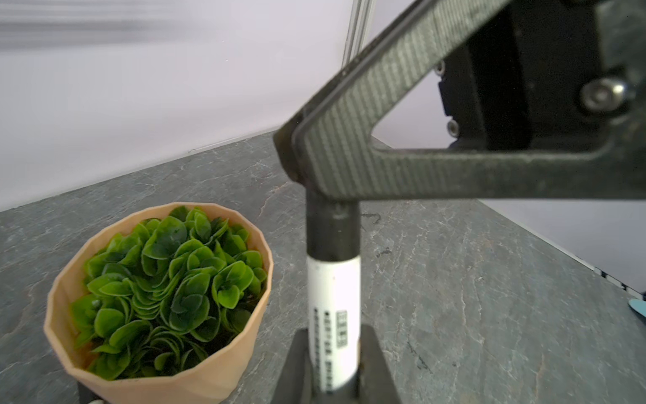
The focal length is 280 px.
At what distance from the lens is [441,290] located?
1.271 ft

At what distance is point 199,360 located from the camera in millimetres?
193

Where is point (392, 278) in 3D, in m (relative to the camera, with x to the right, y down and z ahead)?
(0.094, 0.096, 0.387)

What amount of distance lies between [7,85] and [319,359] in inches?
18.63

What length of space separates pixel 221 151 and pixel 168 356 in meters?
0.39

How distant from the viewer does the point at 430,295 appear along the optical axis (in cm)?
37.8

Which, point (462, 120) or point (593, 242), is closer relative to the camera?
point (462, 120)

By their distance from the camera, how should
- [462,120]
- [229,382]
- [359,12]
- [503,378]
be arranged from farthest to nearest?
[359,12], [503,378], [229,382], [462,120]

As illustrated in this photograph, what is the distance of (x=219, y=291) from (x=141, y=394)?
66 mm

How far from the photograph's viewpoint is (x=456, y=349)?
33.2 centimetres

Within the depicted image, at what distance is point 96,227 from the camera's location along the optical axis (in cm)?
36.7

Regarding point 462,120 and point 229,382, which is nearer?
point 462,120

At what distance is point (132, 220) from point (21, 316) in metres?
0.17

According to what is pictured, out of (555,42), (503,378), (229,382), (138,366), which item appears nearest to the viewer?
(555,42)

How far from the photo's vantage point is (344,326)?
0.07 m

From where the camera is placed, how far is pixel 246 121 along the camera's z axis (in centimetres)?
58.9

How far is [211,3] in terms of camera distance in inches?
17.10

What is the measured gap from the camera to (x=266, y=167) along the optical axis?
515mm

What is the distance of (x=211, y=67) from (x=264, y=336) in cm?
41.2

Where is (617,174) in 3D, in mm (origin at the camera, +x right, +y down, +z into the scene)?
(60, -5, 56)

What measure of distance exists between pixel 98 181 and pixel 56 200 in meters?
0.05

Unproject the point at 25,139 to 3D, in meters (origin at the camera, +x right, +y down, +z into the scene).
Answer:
(-0.375, -0.074, 0.362)

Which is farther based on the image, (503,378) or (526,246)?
(526,246)
